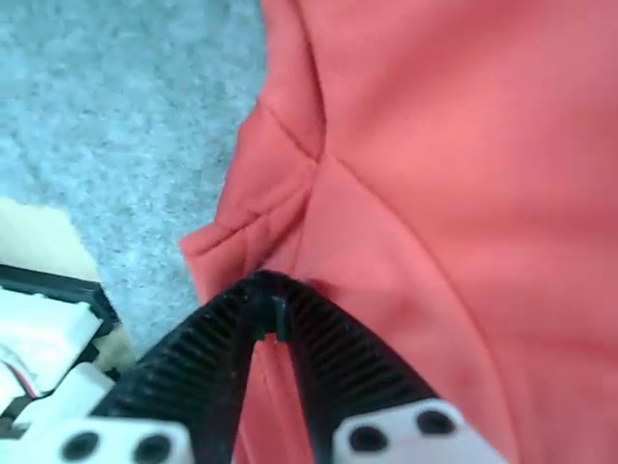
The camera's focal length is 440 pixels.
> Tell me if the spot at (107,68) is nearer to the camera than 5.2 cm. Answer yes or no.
No.
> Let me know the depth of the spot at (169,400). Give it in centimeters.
8.5
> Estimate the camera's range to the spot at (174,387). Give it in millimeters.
89
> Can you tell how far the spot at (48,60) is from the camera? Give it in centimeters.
10.6
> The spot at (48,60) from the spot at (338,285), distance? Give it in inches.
3.7
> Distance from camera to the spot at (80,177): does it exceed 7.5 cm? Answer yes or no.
Yes.
